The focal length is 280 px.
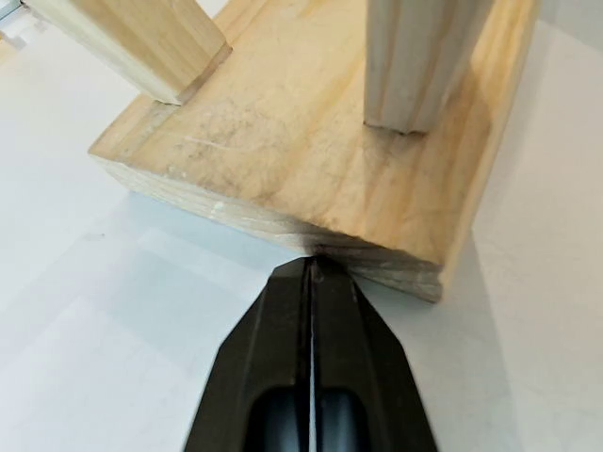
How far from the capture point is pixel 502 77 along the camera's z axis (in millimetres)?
84

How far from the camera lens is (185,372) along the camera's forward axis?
9.4 centimetres

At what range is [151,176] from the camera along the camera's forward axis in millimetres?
110

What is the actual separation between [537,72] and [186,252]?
0.163 m

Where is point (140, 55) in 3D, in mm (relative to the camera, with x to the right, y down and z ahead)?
(-57, -66, 98)

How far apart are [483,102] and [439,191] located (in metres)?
0.034

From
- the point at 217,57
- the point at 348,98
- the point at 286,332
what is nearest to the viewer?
the point at 286,332

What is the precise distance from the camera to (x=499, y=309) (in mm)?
82

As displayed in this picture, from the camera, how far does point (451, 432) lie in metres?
0.072

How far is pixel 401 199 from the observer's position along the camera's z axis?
7.2 centimetres

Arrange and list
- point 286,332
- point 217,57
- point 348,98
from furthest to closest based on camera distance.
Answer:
1. point 217,57
2. point 348,98
3. point 286,332

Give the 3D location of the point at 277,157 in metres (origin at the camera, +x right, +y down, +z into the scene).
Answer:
(-0.010, -0.028, 0.091)

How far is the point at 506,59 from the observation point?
0.086m

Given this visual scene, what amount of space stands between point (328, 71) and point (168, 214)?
9.0 cm

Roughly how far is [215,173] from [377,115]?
5.3cm

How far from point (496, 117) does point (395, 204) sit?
0.041 m

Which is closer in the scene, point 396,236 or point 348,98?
point 396,236

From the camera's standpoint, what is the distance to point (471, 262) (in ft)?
0.295

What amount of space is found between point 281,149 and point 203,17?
6.8cm

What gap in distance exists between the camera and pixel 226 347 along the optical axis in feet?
0.202

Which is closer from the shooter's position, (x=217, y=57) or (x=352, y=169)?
(x=352, y=169)

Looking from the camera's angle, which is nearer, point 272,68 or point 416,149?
point 416,149

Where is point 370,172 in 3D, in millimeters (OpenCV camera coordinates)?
(17, -20, 76)
